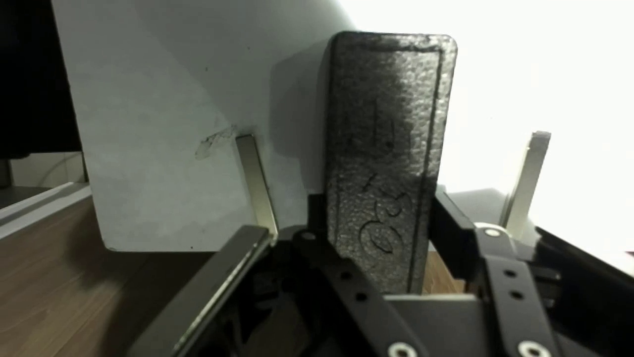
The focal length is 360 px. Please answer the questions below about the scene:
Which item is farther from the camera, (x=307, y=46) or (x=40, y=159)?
(x=40, y=159)

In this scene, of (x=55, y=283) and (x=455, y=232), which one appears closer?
(x=455, y=232)

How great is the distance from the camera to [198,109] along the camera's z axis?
18.7 cm

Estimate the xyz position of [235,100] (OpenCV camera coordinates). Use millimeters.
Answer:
(-41, -39, 183)

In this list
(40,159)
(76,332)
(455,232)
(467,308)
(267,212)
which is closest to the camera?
(467,308)

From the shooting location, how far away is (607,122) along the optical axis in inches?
6.25

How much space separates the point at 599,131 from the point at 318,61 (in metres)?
0.129

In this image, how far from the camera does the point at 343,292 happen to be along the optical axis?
88 mm

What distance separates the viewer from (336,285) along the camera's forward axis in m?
0.091

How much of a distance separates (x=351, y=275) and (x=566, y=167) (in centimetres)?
12.9

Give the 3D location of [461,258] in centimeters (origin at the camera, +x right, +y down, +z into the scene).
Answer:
(5.4, 2.9, 13.5)

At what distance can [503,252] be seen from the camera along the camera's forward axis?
11.3 centimetres

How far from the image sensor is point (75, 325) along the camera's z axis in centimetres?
43.4

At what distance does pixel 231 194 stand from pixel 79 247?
579 millimetres

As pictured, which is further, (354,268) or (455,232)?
(455,232)

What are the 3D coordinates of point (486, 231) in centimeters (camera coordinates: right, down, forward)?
(6.0, 1.8, 12.8)

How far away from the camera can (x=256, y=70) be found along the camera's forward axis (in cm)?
17.8

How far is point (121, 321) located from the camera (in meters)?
0.442

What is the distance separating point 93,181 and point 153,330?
156 millimetres

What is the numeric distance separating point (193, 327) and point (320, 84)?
124 millimetres

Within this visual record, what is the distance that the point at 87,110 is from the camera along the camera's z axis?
197 mm

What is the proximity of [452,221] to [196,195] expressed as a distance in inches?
5.15

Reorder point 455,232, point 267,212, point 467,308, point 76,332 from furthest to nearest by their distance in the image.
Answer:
point 76,332
point 267,212
point 455,232
point 467,308
